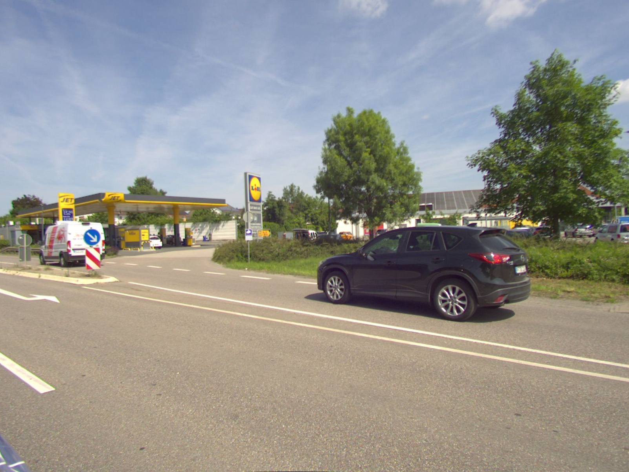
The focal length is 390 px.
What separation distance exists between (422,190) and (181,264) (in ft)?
49.3

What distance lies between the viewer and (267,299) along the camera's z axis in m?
9.59

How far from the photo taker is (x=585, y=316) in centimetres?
710

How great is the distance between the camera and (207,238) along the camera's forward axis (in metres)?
66.2

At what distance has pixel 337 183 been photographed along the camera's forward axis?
20.1m

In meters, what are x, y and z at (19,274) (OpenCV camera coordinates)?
(-12.89, 1.65, 16.56)

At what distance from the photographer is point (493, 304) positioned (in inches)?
264

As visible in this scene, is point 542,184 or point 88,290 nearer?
point 88,290

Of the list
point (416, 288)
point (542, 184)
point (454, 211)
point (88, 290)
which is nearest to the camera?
point (416, 288)

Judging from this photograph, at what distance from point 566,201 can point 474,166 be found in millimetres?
5157

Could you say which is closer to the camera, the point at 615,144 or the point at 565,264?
the point at 565,264

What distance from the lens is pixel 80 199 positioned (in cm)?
4204

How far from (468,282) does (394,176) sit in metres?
13.6

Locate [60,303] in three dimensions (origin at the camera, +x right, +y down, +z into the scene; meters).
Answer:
(-6.06, 1.57, 9.07)

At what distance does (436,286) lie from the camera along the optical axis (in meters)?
7.09

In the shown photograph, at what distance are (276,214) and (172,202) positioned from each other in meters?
32.4

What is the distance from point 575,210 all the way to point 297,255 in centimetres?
1341

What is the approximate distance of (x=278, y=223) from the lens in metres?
78.4

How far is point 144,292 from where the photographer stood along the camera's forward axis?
11017 millimetres

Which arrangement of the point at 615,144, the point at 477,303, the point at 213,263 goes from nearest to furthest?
1. the point at 477,303
2. the point at 615,144
3. the point at 213,263

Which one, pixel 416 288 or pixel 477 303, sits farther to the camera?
pixel 416 288

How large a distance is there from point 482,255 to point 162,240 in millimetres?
53549

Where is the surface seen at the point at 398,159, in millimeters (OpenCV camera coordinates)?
(4506, -4031, 21445)
